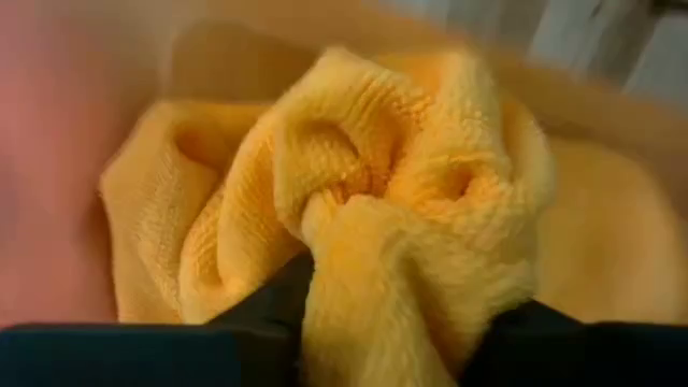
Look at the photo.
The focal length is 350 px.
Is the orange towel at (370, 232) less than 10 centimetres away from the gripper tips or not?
yes
